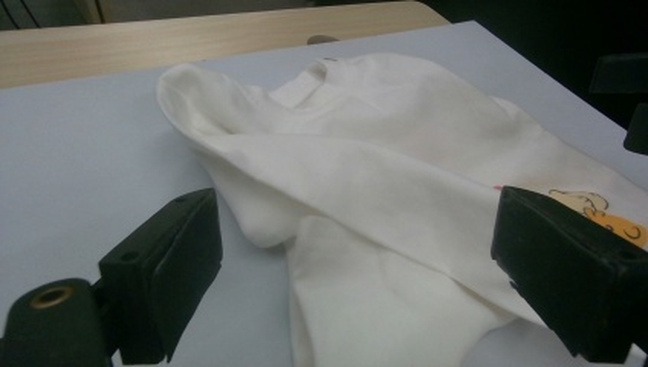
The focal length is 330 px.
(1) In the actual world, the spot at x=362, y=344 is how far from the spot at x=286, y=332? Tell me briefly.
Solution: That's roughly 0.039 m.
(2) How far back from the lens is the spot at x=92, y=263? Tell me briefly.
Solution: 0.161 m.
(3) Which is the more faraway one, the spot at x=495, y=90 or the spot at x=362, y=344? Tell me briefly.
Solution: That's the spot at x=495, y=90.
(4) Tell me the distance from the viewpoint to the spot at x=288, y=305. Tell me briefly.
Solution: I'd estimate 0.172 m.
